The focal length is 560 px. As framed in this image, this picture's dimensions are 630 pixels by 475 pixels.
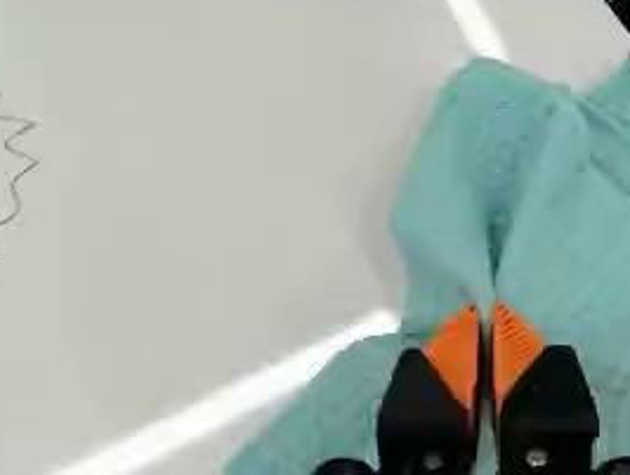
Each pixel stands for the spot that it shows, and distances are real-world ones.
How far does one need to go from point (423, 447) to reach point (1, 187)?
262 millimetres

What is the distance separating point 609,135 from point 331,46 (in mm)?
147

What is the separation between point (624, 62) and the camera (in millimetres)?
247

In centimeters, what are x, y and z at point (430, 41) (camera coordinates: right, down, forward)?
(5.8, -10.0, 28.3)

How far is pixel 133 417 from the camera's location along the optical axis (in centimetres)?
26.2

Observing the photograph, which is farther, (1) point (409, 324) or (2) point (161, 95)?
(2) point (161, 95)

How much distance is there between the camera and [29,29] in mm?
345

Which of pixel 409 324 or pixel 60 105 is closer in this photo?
pixel 409 324

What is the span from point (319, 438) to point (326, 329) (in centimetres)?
4.9

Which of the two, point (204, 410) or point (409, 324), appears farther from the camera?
point (204, 410)

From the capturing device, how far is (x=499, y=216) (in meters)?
0.21

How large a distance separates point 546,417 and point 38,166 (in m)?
0.27

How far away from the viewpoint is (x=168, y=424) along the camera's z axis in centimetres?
25.7

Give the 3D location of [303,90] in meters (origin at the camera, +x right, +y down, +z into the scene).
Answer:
(-0.004, -0.073, 0.292)

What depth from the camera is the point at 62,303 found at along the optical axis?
288mm

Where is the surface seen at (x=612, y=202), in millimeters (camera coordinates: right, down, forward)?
(118, -15, 207)

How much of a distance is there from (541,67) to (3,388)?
0.28 meters

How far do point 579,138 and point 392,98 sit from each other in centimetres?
9.8

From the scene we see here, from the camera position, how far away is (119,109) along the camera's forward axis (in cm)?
31.5

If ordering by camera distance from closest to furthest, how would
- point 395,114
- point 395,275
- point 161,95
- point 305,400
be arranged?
point 305,400, point 395,275, point 395,114, point 161,95

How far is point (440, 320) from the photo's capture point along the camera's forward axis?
0.711 feet

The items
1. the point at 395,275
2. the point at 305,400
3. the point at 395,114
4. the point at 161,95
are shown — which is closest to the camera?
the point at 305,400

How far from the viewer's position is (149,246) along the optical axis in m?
0.28
